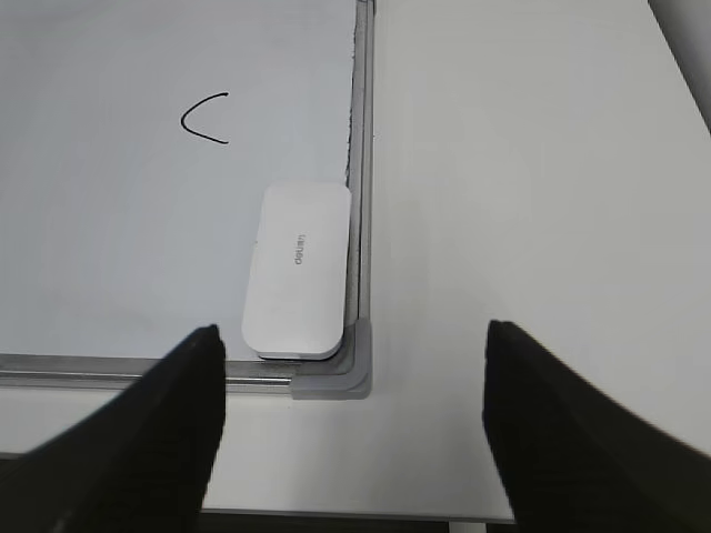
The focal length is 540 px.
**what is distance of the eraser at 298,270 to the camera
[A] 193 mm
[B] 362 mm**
B

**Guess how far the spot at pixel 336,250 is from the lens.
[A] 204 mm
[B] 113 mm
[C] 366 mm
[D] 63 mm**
C

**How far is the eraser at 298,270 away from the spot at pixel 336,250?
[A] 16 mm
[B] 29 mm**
B

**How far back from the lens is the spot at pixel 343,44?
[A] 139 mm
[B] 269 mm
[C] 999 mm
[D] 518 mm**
D

